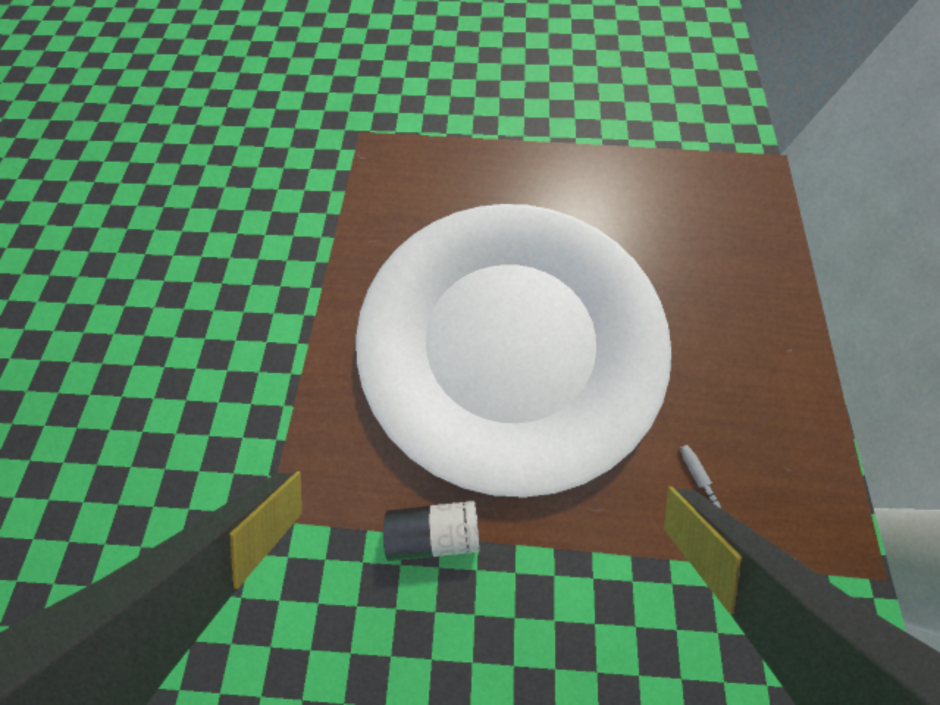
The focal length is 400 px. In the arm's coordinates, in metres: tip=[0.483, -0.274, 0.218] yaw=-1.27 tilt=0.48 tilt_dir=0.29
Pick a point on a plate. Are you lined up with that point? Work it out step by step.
Plate: pixel (513, 350)
Where the gripper would land: (478, 498)
Error right in the picture ≈ 0.021 m
Error up in the picture ≈ 0.094 m
Picture right, in the arm's axes = (cos(yaw), sin(yaw)) = (cos(-1.27), sin(-1.27)) = (0.296, -0.955)
Picture up, in the arm's axes = (-sin(yaw), cos(yaw)) = (0.955, 0.296)
Move = error right * picture right + error up * picture up = 0.021 * (0.296, -0.955) + 0.094 * (0.955, 0.296) = (0.096, 0.008) m
Target = tip + move = (0.483, -0.274) + (0.096, 0.008) = (0.579, -0.266) m
Length of the move = sqrt(0.096^2 + 0.008^2) = 0.096 m
Lined up (within 0.02 m)? 0.096 >= 0.02, so no
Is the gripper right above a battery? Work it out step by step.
Battery: pixel (431, 530)
Where the gripper would land: (478, 498)
Error right in the picture ≈ -0.024 m
Error up in the picture ≈ -0.018 m
Picture right, in the arm's axes = (cos(yaw), sin(yaw)) = (cos(-1.27), sin(-1.27)) = (0.296, -0.955)
Picture up, in the arm's axes = (-sin(yaw), cos(yaw)) = (0.955, 0.296)
Move = error right * picture right + error up * picture up = -0.024 * (0.296, -0.955) + (-0.018) * (0.955, 0.296) = (-0.024, 0.018) m
Target = tip + move = (0.483, -0.274) + (-0.024, 0.018) = (0.459, -0.256) m
Length of the move = sqrt((-0.024)^2 + 0.018^2) = 0.030 m
Lined up (within 0.02 m)? 0.030 >= 0.02, so no
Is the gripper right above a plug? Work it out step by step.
Plug: pixel (698, 472)
Where the gripper would land: (478, 498)
Error right in the picture ≈ 0.131 m
Error up in the picture ≈ 0.019 m
Picture right, in the arm's axes = (cos(yaw), sin(yaw)) = (cos(-1.27), sin(-1.27)) = (0.296, -0.955)
Picture up, in the arm's axes = (-sin(yaw), cos(yaw)) = (0.955, 0.296)
Move = error right * picture right + error up * picture up = 0.131 * (0.296, -0.955) + 0.019 * (0.955, 0.296) = (0.057, -0.119) m
Target = tip + move = (0.483, -0.274) + (0.057, -0.119) = (0.540, -0.393) m
Length of the move = sqrt(0.057^2 + (-0.119)^2) = 0.132 m
Lined up (within 0.02 m)? 0.132 >= 0.02, so no
